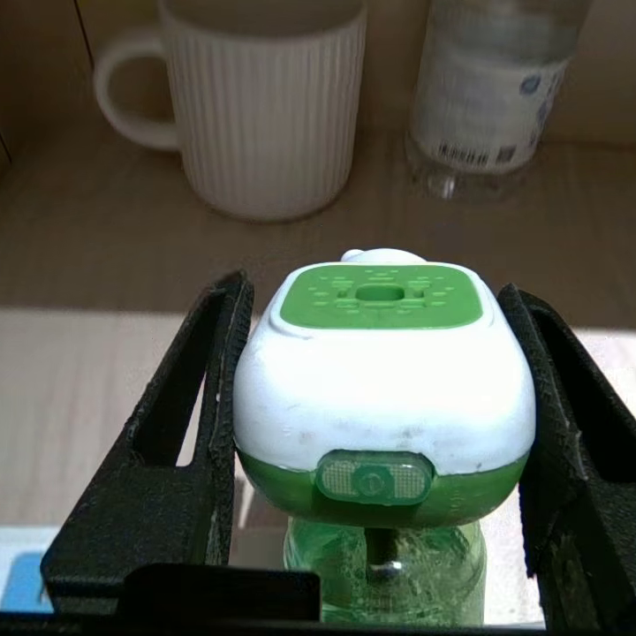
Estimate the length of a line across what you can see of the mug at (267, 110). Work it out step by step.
Actual size: about 12.6 cm
Endpoints: (102, 110), (357, 110)
Apparent size = 357 - 102 = 255 px
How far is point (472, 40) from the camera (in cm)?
25.1
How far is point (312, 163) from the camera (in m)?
0.28
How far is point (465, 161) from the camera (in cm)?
29.4
